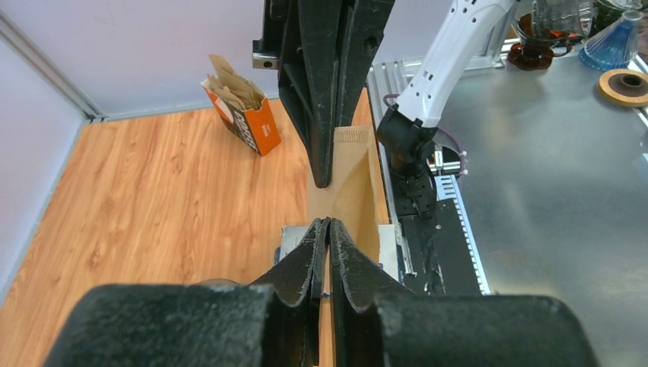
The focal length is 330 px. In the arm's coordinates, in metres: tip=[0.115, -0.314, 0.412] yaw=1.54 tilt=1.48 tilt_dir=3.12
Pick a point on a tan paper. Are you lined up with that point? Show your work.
Tan paper: at (354, 176)
Spot straight below the gripper: (369, 348)
Gap right in the image ≈ 0.012 m (measured in the arm's xy plane; from this camera angle, the point appears left of the landing spot)
Gap up in the image ≈ 0.034 m
Image right, in the arm's axes = (cos(yaw), sin(yaw)) = (cos(1.54), sin(1.54)) = (0.031, 1.000)
Image up, in the arm's axes = (-sin(yaw), cos(yaw)) = (-1.000, 0.031)
Move = gap right × image right + gap up × image up = 0.012 × (0.031, 1.000) + 0.034 × (-1.000, 0.031) = (-0.034, 0.013) m
Goal = tip + move = (0.115, -0.314) + (-0.034, 0.013) = (0.081, -0.301) m
Distance to move = √((-0.034)² + 0.013²) = 0.036 m
Lined up (within 0.02 m)? 0.036 ≥ 0.02, so no
